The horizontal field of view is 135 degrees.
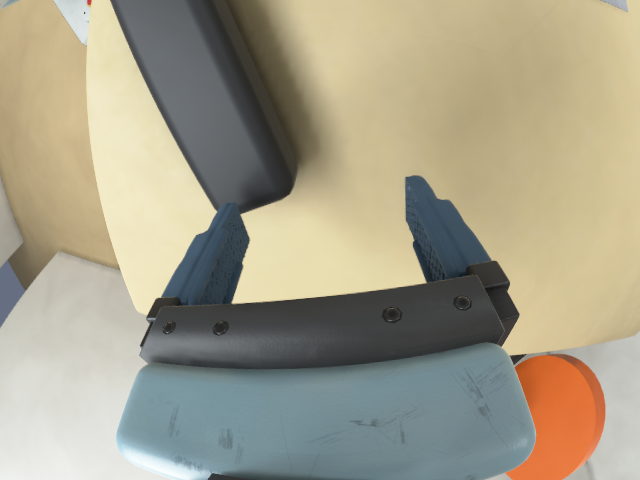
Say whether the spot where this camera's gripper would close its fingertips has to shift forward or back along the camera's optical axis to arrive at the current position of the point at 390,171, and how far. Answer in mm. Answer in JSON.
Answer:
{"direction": "forward", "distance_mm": 51}

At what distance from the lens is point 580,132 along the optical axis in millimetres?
161

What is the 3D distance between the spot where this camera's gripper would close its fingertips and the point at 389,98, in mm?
96

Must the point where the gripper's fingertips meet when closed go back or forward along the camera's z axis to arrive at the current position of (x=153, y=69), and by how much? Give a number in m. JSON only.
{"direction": "back", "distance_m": 0.040}

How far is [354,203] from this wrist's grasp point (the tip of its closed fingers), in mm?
75

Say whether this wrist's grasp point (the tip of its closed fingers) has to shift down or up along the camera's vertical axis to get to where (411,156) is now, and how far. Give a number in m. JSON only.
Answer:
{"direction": "up", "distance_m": 0.047}

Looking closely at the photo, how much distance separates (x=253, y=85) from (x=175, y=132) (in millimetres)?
54

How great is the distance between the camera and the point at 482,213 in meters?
0.222

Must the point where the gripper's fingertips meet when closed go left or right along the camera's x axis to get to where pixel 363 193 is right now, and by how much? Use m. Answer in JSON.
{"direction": "right", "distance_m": 0.034}

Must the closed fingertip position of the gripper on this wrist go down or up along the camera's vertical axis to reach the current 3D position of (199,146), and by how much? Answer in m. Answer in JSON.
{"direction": "up", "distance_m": 0.038}

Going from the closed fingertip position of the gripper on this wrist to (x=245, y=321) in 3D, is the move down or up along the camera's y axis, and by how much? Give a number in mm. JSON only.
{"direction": "down", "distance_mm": 38}

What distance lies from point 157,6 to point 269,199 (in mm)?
139

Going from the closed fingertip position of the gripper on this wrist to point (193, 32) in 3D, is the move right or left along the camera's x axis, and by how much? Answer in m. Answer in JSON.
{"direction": "left", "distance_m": 0.067}

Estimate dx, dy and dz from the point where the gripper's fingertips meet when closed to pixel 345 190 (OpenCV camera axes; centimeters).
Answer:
(1.9, -2.2, 6.2)

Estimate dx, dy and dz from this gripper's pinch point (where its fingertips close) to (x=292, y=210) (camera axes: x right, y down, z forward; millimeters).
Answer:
(-24, -7, 74)

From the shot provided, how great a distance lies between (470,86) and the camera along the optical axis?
0.516 ft

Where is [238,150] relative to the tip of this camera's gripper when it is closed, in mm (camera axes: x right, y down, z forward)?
(-48, -34, -8)

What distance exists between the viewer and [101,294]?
1.125 m

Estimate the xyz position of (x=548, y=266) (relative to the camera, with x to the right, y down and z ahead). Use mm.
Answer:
(294, 34, 263)

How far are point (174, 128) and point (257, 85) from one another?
5.6 centimetres
